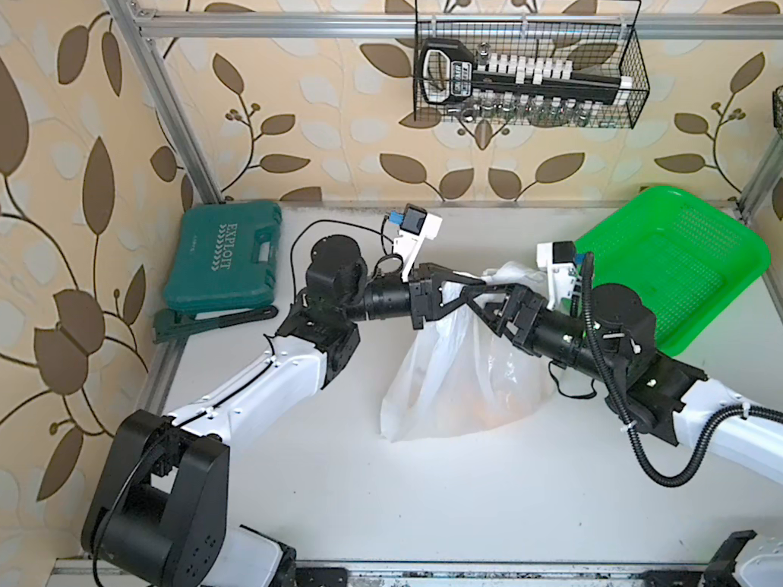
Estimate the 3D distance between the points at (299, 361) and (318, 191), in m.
0.73
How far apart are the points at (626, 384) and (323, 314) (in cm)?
35.5
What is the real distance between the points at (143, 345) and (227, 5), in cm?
61.1
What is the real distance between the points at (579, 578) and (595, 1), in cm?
88.7
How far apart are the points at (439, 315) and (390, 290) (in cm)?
7.1
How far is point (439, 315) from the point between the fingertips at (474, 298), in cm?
5.7
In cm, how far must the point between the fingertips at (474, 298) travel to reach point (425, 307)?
9.0
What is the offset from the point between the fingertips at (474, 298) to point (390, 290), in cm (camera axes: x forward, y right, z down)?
-4.8, -10.6, -1.4
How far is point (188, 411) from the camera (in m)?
0.48
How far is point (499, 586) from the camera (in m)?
0.77
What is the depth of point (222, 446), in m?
0.45
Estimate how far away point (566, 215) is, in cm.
123.5
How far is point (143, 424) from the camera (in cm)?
45.9
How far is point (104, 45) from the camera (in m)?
0.90
